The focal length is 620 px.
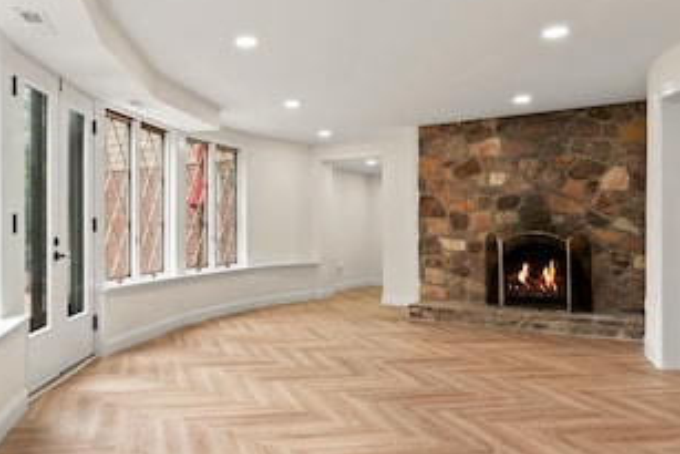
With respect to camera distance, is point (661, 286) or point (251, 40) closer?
point (251, 40)

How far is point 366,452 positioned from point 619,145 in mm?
4735

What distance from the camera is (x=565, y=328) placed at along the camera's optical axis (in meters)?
6.41

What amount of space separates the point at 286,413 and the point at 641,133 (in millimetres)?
4650

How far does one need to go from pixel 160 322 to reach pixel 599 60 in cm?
425

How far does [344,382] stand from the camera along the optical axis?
4.26m

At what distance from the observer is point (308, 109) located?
6262mm

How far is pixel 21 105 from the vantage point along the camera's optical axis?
3.30 meters

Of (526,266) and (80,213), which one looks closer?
(80,213)

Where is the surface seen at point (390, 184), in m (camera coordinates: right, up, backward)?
(0.60, 0.56, -8.33)

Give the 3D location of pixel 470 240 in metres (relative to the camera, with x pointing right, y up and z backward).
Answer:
(1.41, -0.14, -7.35)

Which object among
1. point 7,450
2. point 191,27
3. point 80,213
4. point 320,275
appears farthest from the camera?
point 320,275

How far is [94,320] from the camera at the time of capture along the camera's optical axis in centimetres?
465

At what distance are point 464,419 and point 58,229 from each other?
9.14 feet

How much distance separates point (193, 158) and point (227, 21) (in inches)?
140

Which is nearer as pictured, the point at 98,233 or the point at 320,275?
the point at 98,233

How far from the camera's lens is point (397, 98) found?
233 inches

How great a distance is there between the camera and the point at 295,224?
340 inches

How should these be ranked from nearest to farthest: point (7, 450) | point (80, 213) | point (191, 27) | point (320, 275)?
point (7, 450)
point (191, 27)
point (80, 213)
point (320, 275)

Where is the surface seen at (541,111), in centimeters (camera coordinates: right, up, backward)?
(202, 121, -685)

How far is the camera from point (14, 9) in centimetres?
269

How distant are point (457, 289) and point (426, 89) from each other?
2723 millimetres

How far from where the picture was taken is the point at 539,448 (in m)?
3.17
